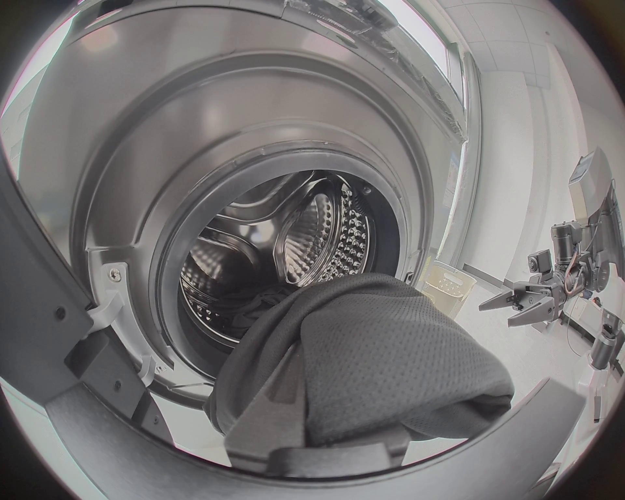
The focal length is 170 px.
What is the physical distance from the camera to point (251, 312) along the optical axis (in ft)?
1.077

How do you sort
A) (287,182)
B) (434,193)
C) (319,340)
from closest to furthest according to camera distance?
(319,340), (434,193), (287,182)

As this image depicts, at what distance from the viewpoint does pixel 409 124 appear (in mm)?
146

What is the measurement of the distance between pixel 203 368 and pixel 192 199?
0.566 ft

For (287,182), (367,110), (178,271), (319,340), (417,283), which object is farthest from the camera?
(287,182)

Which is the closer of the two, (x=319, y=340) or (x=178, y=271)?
(x=319, y=340)

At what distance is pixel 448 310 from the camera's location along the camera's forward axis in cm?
47.6

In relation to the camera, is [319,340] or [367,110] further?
[367,110]

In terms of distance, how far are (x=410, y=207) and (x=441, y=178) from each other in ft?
0.303

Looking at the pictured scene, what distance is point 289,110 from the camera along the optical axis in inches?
3.87

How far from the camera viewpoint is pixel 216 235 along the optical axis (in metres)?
0.367

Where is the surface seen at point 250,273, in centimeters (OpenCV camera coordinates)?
(-15.8, 6.4, 42.9)

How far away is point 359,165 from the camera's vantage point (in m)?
0.139

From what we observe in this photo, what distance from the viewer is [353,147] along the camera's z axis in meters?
0.134

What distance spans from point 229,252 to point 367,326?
0.396 m

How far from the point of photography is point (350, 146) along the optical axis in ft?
0.434

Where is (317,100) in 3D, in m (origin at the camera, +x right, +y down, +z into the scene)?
(0.005, -0.113, 0.102)

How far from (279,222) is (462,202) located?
6.826 ft

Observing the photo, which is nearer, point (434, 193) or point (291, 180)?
point (434, 193)

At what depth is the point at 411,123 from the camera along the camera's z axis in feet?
0.478

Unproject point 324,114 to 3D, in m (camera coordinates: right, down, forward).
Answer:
(0.010, -0.105, 0.110)

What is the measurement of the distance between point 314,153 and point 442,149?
225mm

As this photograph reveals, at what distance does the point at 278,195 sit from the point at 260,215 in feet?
0.212
